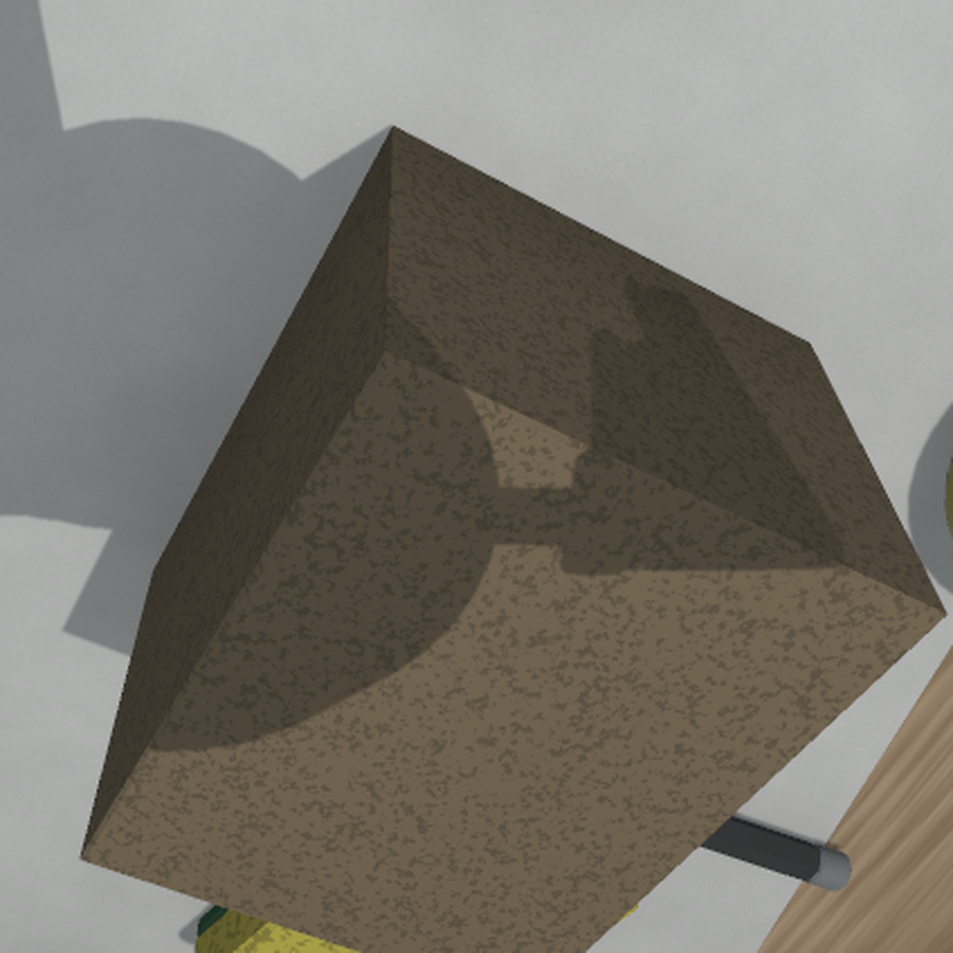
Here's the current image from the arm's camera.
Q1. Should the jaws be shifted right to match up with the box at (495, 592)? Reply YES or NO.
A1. YES.

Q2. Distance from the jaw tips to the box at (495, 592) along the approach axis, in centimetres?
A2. 7.7 cm.

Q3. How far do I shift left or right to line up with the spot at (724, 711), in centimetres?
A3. Right: 4.9 cm.

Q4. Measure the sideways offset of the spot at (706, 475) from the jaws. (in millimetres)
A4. Right: 41 mm.

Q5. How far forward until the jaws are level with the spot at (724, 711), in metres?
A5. 0.076 m.

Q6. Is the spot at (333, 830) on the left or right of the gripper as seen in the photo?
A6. Left.

